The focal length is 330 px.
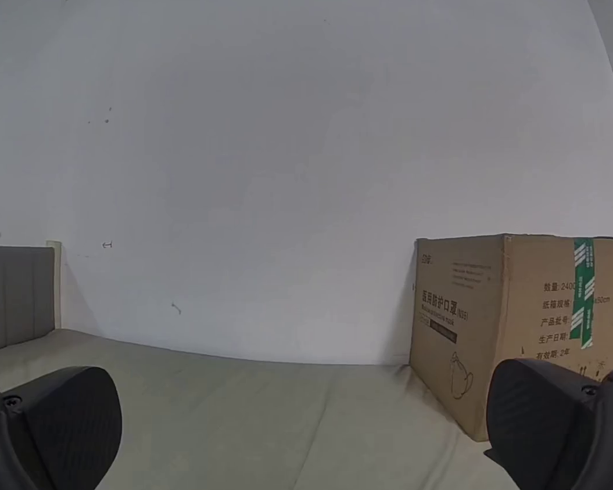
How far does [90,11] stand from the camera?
121.2cm

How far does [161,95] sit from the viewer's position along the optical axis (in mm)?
1226

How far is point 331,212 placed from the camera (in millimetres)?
1242

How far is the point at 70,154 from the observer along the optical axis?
121.3 cm

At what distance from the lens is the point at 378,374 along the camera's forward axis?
1.118 metres

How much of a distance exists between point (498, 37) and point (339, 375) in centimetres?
172.4

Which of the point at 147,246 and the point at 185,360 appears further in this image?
the point at 147,246

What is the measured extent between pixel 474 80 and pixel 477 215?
2.040 ft

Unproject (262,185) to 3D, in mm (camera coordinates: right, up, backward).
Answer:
(-166, 226, -1236)

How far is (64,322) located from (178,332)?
1.874 feet

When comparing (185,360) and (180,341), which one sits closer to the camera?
(185,360)

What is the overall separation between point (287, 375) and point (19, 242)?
138.8cm

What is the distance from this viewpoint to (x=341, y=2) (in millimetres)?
1247

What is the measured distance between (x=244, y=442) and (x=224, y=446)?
48 mm

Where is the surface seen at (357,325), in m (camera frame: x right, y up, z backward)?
(0.193, -0.310, -1.241)

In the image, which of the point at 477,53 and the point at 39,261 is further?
the point at 477,53

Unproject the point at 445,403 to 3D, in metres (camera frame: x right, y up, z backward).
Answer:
(0.397, -0.464, -0.838)

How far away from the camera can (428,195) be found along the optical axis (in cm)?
125.2

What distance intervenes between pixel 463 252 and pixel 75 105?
170.1 centimetres

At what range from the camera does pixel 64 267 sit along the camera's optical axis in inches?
47.62

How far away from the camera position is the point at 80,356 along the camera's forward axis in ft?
3.062
